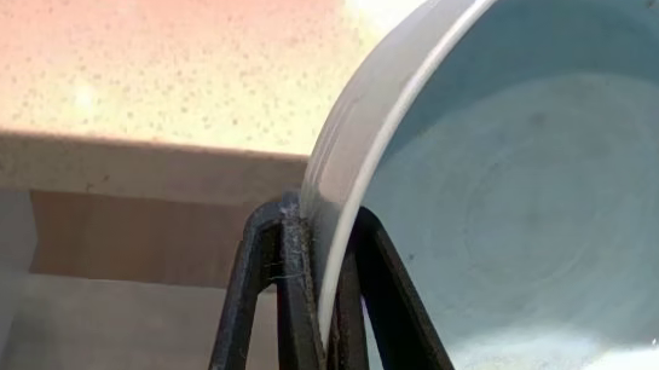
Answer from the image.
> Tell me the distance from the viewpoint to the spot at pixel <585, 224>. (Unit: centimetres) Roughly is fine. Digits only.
22
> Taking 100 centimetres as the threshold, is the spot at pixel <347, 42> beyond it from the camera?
no
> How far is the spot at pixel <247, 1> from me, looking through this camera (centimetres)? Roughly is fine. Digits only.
48
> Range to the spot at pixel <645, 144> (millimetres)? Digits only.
215
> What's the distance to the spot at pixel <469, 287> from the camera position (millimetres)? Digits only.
220
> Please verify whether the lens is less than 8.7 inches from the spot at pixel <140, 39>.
no
